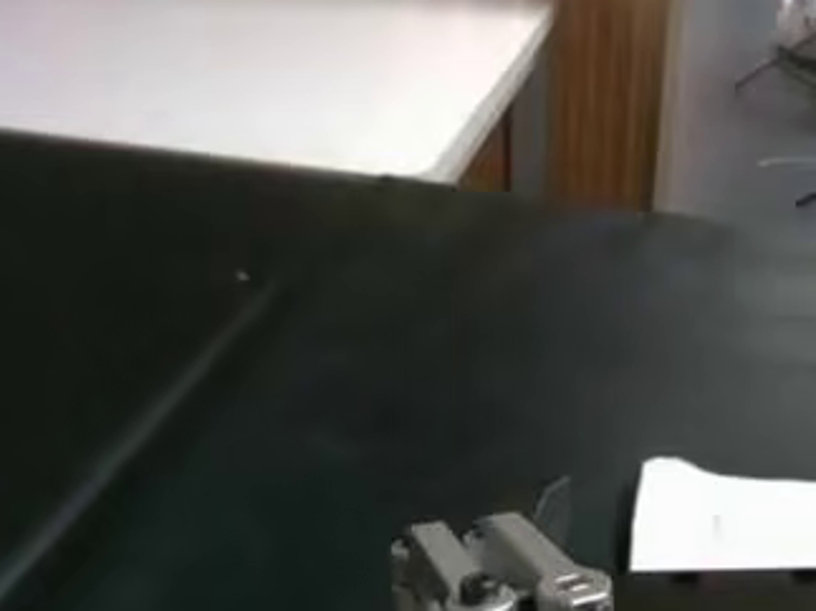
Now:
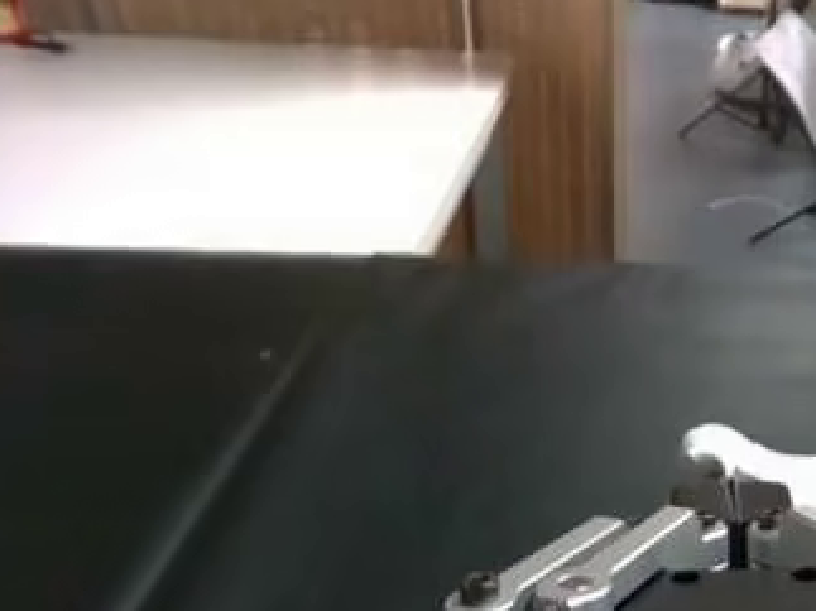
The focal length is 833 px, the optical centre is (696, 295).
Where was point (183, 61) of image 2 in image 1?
out of view
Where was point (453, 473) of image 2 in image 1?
[429, 440]
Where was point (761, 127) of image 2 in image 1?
out of view
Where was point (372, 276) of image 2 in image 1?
[378, 199]
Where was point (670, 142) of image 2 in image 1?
[724, 94]
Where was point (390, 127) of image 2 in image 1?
[423, 42]
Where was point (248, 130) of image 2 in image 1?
[272, 30]
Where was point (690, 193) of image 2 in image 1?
[740, 148]
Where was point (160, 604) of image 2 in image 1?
[56, 568]
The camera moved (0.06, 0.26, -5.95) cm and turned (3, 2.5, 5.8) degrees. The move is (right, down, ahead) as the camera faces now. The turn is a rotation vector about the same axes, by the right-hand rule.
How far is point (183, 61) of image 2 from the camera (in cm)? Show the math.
In image 1: out of view, so can't triangulate
Estimated depth ≈ 89.5 cm
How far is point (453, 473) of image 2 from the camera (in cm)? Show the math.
In image 1: (429, 440)
Lens distortion: small
Corrected for the turn = (429, 440) rotated by (-3, -2.5, -5.8) degrees = (404, 517)
Shift in x = 404 - 453 = -49 px
Pixels from centre = 404 - 696 = -292 px
Depth = (focal length × move right - pixels from centre × move ahead) / shift = (833 × 0.06 - (-292) × (-5.95)) / (-49) = (49.98 - 1737.4) / (-49) = -1687.42 / (-49) = 34.4 cm
